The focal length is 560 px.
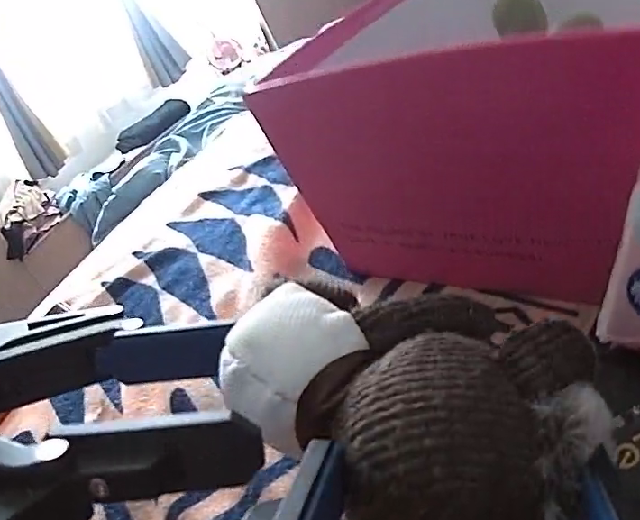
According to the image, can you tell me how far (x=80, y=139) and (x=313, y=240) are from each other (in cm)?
236.2

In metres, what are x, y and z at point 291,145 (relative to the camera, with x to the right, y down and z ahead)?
(-0.013, -0.049, 0.234)

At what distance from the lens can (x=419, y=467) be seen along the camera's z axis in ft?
0.33

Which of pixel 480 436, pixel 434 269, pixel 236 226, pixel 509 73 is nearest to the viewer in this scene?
pixel 480 436

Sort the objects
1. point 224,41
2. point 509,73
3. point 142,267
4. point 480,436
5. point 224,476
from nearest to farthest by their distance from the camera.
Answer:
1. point 480,436
2. point 224,476
3. point 509,73
4. point 142,267
5. point 224,41

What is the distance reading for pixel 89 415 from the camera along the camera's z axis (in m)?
0.31

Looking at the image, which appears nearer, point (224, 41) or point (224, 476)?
point (224, 476)

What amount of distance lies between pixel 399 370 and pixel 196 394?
0.17 metres

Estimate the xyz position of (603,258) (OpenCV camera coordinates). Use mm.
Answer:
(94, -2, 169)

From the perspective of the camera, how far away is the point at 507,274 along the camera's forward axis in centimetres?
20.8

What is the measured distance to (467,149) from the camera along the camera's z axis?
17.4 cm

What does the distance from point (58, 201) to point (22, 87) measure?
572 mm

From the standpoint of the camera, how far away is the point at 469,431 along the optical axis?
10.1 cm

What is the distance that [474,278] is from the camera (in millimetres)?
222

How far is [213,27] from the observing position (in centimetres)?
256.6

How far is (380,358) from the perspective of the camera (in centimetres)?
13.1

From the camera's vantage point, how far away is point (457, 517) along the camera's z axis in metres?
0.10

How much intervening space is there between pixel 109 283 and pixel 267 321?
33.4 cm

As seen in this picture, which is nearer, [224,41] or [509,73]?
[509,73]

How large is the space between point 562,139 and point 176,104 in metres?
2.35

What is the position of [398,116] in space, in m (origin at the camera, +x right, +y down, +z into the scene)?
(0.025, -0.049, 0.183)

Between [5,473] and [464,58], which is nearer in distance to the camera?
[5,473]

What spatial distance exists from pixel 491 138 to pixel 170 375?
0.13 m
